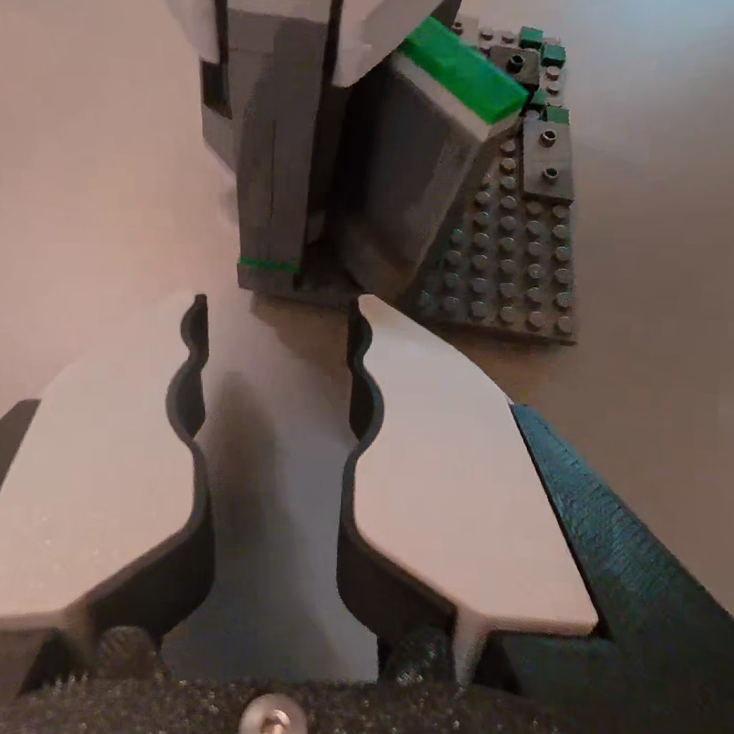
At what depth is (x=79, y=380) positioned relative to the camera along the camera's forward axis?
0.295 feet

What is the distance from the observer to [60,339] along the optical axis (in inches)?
6.04

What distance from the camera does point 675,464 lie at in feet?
0.56

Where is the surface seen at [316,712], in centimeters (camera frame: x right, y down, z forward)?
(-0.5, 3.1, 5.2)

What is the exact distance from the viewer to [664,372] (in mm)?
182

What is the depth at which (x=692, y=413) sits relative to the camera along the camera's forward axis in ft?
0.59

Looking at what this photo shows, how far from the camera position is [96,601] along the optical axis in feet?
0.20

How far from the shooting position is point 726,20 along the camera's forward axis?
243 millimetres

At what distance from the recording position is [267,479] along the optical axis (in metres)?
0.15

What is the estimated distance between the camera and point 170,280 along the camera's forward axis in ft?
0.54

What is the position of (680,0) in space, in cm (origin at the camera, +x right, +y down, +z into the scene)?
(12.3, -14.9, 24.5)

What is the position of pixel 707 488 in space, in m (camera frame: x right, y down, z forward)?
(0.089, 0.032, 0.171)
